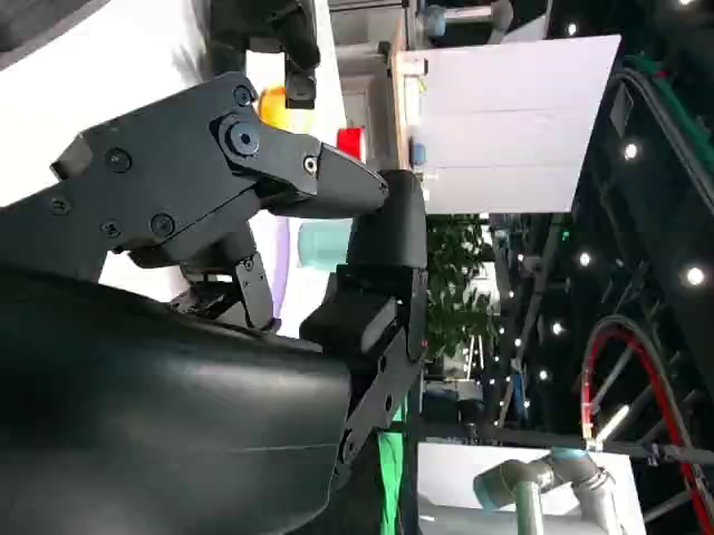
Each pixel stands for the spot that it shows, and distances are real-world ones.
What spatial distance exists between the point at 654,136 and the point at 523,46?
82.93 inches

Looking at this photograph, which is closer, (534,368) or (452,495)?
(452,495)

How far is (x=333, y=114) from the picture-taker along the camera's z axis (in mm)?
832

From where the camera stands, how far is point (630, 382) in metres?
4.275

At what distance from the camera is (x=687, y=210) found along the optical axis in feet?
10.598

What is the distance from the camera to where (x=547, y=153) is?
8.506 ft

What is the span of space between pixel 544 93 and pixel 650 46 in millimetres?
2289

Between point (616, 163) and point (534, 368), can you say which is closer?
point (616, 163)

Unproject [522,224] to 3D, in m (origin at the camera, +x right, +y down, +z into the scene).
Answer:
(1.802, -0.517, 4.768)

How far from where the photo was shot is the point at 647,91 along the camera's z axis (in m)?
3.410

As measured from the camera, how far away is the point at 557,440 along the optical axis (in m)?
0.864

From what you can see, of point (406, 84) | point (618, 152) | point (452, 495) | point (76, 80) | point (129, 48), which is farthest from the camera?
point (618, 152)

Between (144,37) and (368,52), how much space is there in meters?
2.200

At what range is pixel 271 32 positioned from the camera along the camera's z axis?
334 mm

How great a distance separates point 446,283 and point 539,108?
2.111 meters

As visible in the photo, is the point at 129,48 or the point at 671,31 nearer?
the point at 129,48

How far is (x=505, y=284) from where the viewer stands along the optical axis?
195.00 inches

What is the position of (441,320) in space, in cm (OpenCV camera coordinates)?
(83.2, 48.6, 436.2)

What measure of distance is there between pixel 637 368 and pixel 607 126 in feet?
7.660

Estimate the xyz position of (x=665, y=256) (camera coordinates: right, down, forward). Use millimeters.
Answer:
(2443, -118, 3436)

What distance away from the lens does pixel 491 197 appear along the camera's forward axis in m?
2.848

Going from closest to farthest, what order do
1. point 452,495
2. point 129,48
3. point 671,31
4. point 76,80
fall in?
1. point 76,80
2. point 129,48
3. point 452,495
4. point 671,31

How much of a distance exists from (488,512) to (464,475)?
0.885 ft
